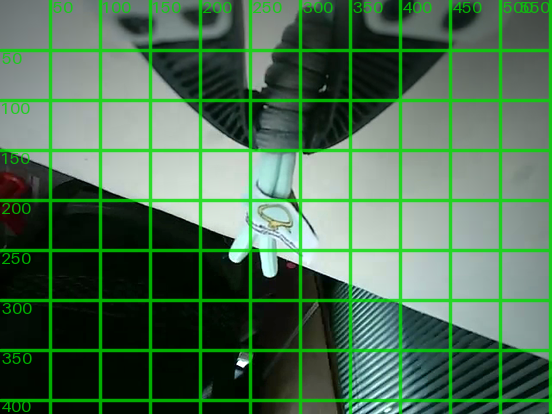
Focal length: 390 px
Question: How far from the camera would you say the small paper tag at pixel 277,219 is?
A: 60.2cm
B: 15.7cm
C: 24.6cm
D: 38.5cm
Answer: B

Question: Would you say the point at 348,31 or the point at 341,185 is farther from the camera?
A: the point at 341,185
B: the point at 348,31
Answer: A

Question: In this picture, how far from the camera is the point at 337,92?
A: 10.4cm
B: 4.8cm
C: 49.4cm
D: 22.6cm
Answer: A

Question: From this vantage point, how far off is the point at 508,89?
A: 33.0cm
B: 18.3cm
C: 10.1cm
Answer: A

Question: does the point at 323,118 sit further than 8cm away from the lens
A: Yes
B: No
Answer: A

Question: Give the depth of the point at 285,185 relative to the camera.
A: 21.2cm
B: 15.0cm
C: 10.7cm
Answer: B

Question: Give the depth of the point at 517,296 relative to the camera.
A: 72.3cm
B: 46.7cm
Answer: B

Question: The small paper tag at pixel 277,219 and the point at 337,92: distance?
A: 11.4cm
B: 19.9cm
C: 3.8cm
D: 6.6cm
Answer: D

